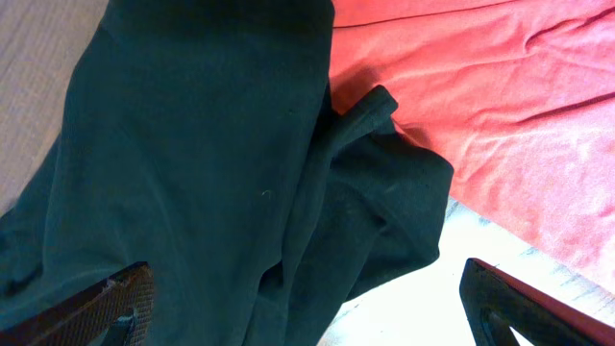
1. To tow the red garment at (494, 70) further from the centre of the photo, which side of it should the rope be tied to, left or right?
right
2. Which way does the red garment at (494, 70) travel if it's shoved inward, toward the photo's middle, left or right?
left
